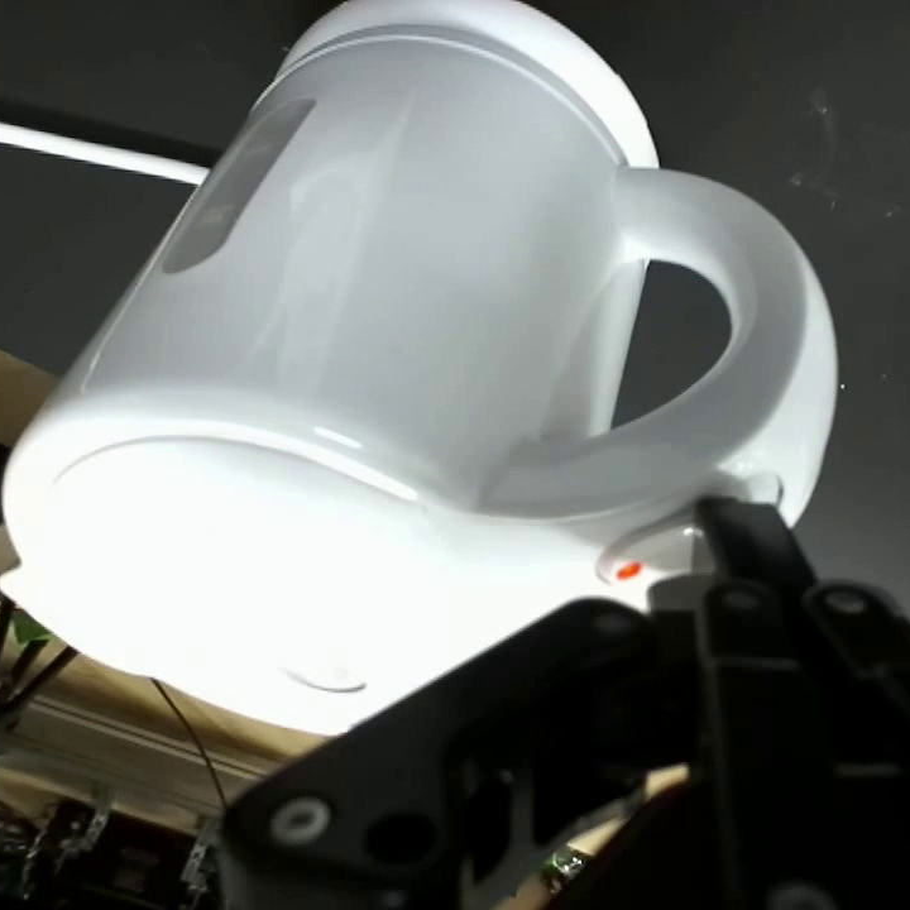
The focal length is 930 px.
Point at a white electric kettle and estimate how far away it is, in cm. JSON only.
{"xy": [325, 482], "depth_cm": 16.9}
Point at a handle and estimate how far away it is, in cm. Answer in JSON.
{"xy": [741, 427], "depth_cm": 17.2}
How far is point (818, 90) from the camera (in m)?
0.279
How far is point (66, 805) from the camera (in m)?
3.121
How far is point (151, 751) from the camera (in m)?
2.634
